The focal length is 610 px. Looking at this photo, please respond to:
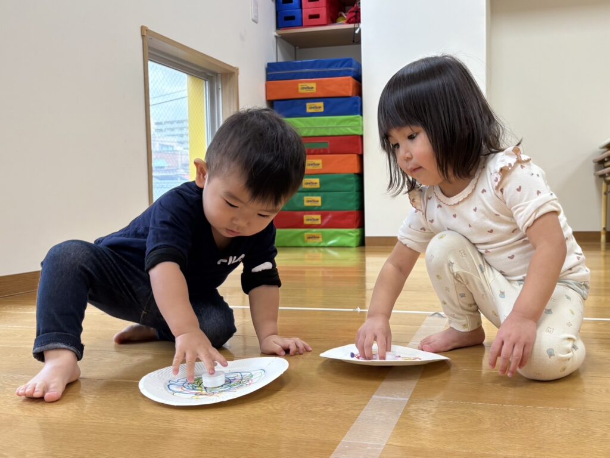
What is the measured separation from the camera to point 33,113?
1.87m

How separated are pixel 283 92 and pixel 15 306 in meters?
2.25

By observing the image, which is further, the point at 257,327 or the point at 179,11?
the point at 179,11

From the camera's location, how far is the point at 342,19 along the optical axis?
370 cm

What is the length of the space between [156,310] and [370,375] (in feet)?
1.31

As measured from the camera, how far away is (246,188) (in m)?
0.87

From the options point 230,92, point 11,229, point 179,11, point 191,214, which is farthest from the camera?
point 230,92

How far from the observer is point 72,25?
6.72ft

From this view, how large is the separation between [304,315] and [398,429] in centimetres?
75

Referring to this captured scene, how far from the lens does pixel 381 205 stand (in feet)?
11.3

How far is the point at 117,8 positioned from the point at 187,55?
57 centimetres

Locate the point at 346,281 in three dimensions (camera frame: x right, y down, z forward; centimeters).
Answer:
(14, 17, 198)

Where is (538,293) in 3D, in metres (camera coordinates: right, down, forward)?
(0.32, 0.09, 0.84)

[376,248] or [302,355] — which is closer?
[302,355]

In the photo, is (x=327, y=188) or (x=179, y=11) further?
(x=327, y=188)

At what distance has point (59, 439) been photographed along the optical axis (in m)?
0.69

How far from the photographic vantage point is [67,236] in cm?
203

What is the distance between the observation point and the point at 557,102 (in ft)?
11.7

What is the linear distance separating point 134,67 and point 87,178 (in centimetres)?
53

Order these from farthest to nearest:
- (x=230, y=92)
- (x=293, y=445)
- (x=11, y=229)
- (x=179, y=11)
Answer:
(x=230, y=92) → (x=179, y=11) → (x=11, y=229) → (x=293, y=445)

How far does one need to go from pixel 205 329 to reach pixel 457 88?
1.94 ft

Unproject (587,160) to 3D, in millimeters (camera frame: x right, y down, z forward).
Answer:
(1634, -399, 3508)

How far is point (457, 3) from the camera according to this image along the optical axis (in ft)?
10.7
